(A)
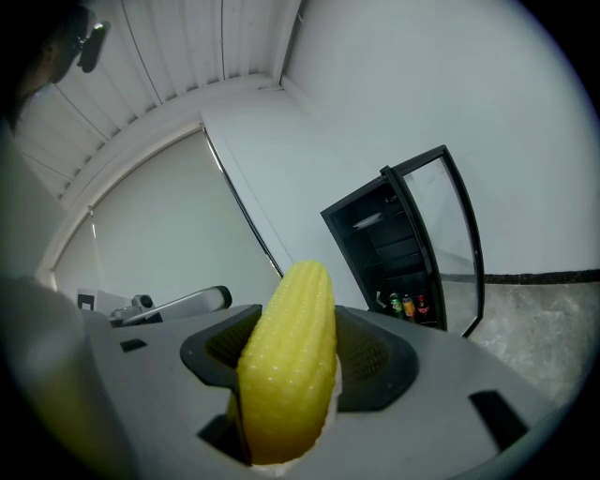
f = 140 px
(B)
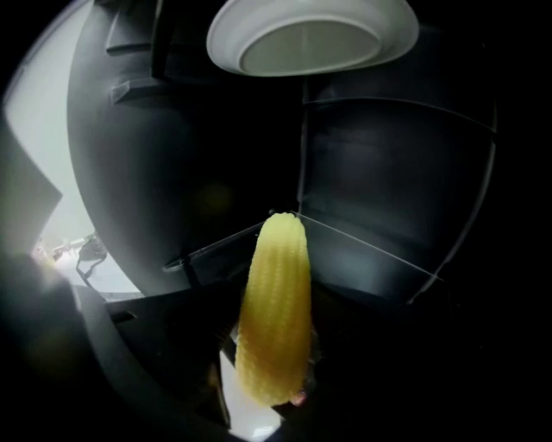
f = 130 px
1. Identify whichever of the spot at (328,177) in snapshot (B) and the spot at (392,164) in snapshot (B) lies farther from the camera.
The spot at (328,177) in snapshot (B).
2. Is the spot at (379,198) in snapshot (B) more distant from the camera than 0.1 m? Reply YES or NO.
YES.
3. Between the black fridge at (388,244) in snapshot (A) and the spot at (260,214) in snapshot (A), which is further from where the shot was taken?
The spot at (260,214) in snapshot (A).
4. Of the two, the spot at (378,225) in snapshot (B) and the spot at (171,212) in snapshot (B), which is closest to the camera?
The spot at (171,212) in snapshot (B).
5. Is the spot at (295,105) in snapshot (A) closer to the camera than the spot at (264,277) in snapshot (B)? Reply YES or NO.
NO.
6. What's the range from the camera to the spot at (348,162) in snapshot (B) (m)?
0.180 m.
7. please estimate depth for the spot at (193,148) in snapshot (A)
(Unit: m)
1.118 m.
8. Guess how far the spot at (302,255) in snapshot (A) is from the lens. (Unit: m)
1.074 m.
